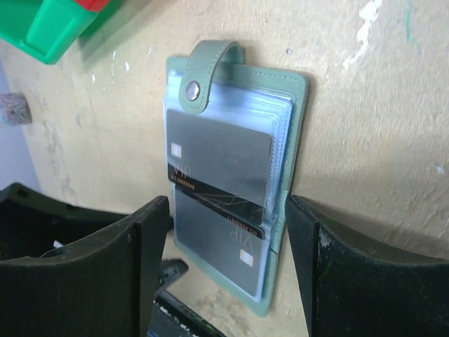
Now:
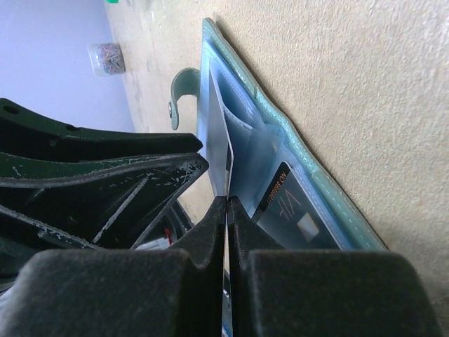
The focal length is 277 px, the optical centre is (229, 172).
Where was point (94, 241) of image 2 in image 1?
hidden
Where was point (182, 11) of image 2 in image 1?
[138, 81]
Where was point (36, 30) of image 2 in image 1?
out of view
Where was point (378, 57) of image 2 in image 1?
[314, 132]
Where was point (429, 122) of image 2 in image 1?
[345, 164]
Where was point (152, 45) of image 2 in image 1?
[88, 103]
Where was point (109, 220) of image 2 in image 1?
hidden
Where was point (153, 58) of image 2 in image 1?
[88, 114]
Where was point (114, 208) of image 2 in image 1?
hidden
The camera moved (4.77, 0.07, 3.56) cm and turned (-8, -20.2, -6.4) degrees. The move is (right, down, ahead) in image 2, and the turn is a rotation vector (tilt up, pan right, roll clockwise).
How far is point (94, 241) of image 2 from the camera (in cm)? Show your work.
Same point in image 1: hidden, so can't triangulate
Depth by eye ≈ 15.5 cm
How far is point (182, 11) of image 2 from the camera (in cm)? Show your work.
Same point in image 1: (138, 81)
Lens distortion: small
Without the rotation = (138, 81) rotated by (8, 20.2, 6.4) degrees = (249, 36)
Disparity in x = 249 - 182 = 67 px
Pixels from centre = 249 - 229 = 20 px
Depth = (focal length * move right - pixels from centre * move ahead) / disparity = (277 * 4.77 - 20 * 3.56) / 67 = (1321.29 - 71.2) / 67 = 1250.09 / 67 = 18.7 cm
